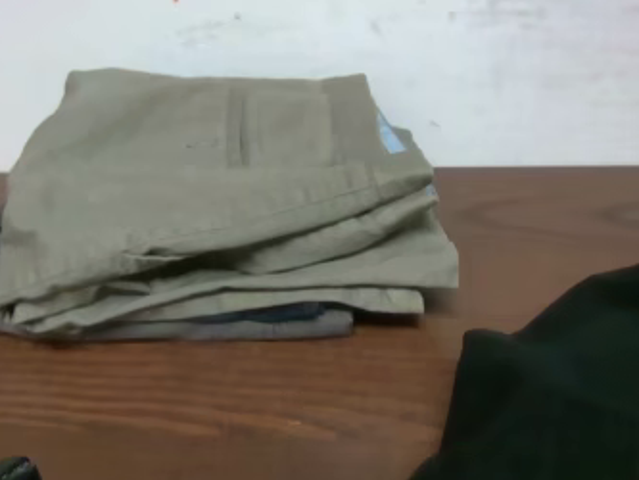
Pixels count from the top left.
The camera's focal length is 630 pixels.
> How far is the fabric at [208, 187] from where the picture was taken?
37.8 cm
> Width of the fabric at [208, 187] please.
25.9 cm
